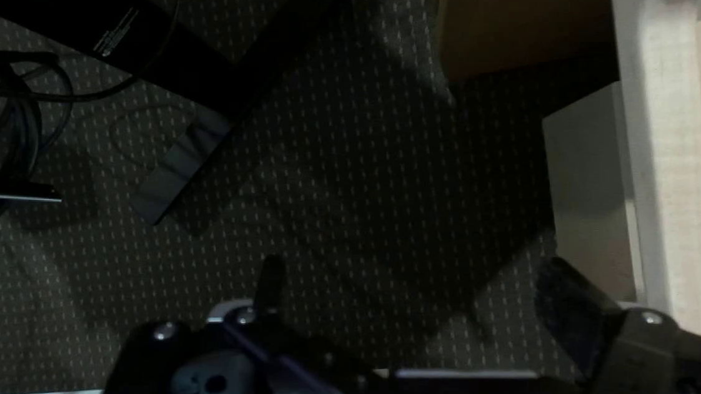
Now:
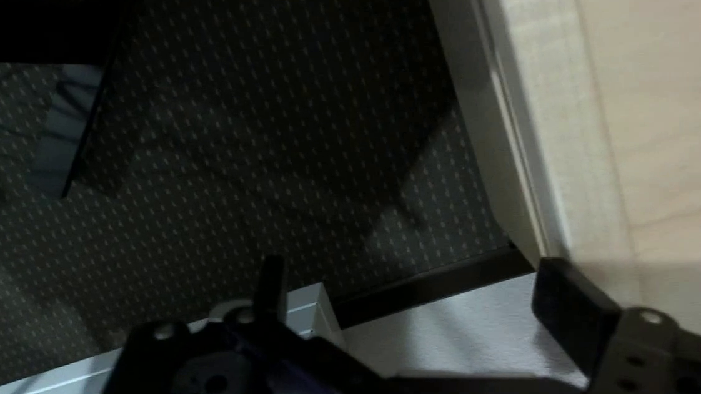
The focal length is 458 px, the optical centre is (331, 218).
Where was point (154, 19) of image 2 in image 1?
[288, 93]
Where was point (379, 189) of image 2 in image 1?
[452, 293]
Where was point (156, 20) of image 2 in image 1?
[289, 94]
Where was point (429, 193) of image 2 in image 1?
[501, 309]
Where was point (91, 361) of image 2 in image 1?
hidden
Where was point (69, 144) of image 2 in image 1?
[180, 179]
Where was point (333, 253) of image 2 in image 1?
[391, 346]
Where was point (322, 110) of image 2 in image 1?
[416, 205]
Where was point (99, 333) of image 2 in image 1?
hidden
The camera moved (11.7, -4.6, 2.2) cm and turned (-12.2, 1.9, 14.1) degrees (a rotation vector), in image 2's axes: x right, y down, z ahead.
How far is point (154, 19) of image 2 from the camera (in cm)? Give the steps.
Match in image 1: (288, 93)
Lens distortion: small
With the camera's turn undone = (288, 93) rotated by (12.2, -1.9, -14.1) degrees = (224, -2)
Shift in x = 224 - 154 = 70 px
Pixels from centre = 224 - 331 = -107 px
Depth = (focal length · move right - pixels from centre · move ahead) / shift = (458 · 11.7 - (-107) · 2.2) / 70 = (5358.6 - (-235.4)) / 70 = 5594 / 70 = 79.9 cm
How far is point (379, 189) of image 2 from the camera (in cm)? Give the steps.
Match in image 1: (452, 293)
Lens distortion: small
With the camera's turn undone = (452, 293) rotated by (12.2, -1.9, -14.1) degrees = (438, 166)
Shift in x = 438 - 379 = 59 px
Pixels from centre = 438 - 331 = 107 px
Depth = (focal length · move right - pixels from centre · move ahead) / shift = (458 · 11.7 - 107 · 2.2) / 59 = (5358.6 - 235.4) / 59 = 5123.2 / 59 = 86.8 cm
